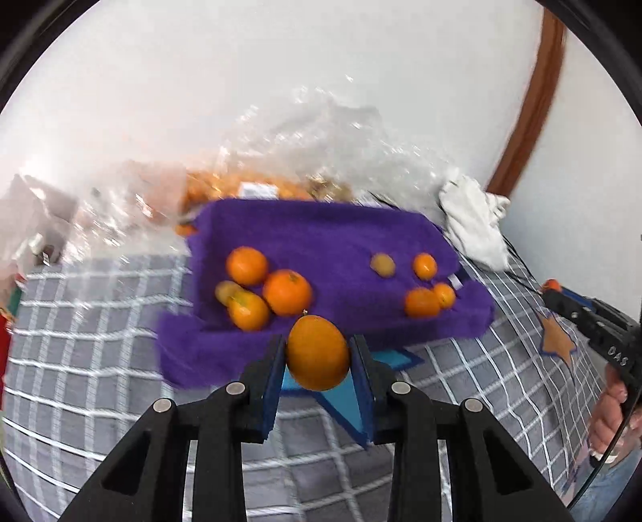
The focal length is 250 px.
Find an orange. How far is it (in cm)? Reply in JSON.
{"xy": [317, 355], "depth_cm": 10.8}
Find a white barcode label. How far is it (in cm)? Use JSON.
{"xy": [248, 191], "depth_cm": 34.2}
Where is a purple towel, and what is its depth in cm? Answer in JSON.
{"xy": [328, 243], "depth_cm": 32.6}
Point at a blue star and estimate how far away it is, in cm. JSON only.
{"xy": [340, 401], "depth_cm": 19.0}
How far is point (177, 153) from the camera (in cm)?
33.9
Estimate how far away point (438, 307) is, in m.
0.246
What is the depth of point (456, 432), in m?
0.062
